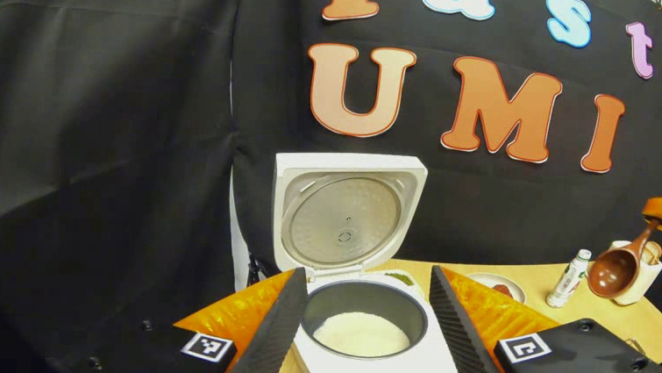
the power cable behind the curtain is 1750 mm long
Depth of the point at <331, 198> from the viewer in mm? about 396 millimeters
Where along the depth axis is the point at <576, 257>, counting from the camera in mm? about 468 millimeters
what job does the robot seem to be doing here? cooking or serving rice
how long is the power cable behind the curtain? 1750 mm
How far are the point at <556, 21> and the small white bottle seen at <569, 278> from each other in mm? about 867 millimeters
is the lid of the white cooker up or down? up, it's open
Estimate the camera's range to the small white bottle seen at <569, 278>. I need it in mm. about 465 millimeters
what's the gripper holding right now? it isn't holding anything between its fingers.
